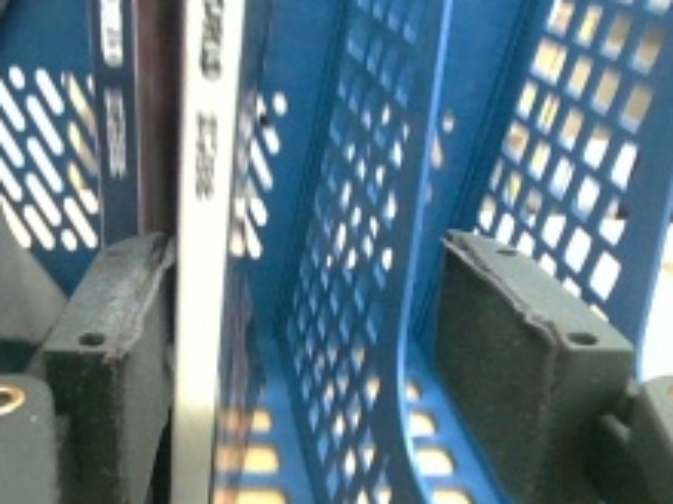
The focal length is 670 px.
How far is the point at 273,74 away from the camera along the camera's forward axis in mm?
291

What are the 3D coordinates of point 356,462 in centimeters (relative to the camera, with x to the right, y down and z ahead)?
(0.6, 7.2, 23.0)

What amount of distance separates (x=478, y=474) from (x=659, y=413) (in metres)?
0.256

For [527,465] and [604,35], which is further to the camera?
[604,35]

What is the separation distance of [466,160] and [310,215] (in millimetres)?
83

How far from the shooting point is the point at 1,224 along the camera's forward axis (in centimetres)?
27.1

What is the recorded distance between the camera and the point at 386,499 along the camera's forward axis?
0.681 ft

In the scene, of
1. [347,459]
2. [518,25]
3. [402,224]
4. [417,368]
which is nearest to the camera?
[402,224]

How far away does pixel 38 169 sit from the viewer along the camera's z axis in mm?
286

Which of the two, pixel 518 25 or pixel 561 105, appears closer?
pixel 561 105

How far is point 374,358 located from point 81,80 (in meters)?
0.170

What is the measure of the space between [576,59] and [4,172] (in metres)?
0.244

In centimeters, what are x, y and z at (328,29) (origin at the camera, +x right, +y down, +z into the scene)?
(-0.4, -9.6, 28.6)

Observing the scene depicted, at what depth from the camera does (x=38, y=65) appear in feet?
0.863

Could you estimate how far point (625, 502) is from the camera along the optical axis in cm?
7.3

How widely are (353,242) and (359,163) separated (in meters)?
0.030

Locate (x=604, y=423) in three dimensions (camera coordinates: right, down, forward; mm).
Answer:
(29, 19, 78)

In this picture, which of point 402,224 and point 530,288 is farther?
point 402,224

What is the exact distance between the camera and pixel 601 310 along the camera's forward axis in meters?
0.247

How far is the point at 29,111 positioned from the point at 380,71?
0.500ft

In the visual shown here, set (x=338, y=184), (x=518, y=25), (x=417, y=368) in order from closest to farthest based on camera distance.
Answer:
1. (x=338, y=184)
2. (x=518, y=25)
3. (x=417, y=368)

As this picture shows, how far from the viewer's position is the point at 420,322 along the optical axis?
0.379m

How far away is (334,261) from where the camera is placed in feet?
0.897
